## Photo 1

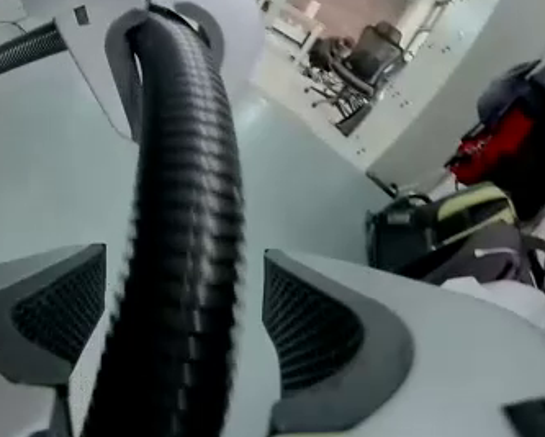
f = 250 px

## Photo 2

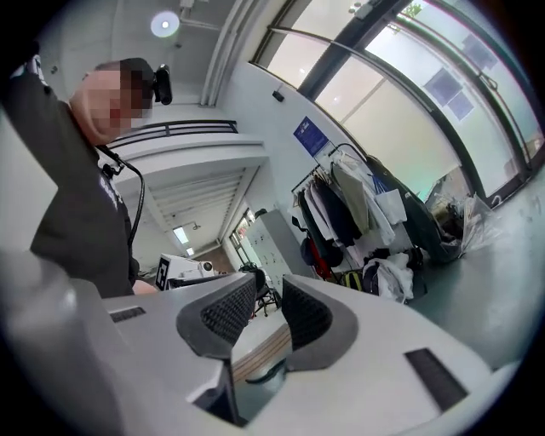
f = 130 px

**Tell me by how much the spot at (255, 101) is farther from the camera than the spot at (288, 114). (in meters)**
0.345 m

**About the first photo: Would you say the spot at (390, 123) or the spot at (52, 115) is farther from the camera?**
the spot at (390, 123)

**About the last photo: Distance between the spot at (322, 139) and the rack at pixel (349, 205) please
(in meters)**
0.894 m

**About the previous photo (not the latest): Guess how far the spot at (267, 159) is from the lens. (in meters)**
0.817 m

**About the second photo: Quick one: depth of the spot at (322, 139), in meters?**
1.335 m

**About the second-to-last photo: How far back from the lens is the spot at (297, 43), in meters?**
4.725 m

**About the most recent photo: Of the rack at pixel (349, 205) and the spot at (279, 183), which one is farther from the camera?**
the spot at (279, 183)

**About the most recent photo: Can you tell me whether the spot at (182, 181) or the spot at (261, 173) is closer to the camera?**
the spot at (182, 181)

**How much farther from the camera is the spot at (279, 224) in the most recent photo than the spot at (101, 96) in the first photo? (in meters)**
2.063 m

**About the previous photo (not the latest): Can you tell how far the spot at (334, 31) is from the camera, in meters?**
4.644 m

